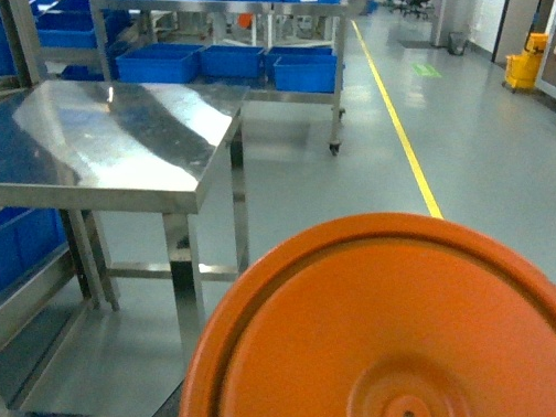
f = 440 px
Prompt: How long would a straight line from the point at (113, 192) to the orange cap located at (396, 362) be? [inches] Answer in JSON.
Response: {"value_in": 24.6}

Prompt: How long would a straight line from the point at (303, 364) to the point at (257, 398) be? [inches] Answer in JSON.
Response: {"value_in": 0.4}

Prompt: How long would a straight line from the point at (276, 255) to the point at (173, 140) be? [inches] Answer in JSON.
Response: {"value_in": 30.4}

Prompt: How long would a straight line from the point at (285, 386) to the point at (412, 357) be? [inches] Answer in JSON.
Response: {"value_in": 0.9}

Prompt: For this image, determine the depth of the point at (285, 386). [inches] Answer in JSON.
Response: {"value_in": 3.1}

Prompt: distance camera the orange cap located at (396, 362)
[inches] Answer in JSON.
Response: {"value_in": 3.2}

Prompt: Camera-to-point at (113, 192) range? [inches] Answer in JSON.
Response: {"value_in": 25.4}

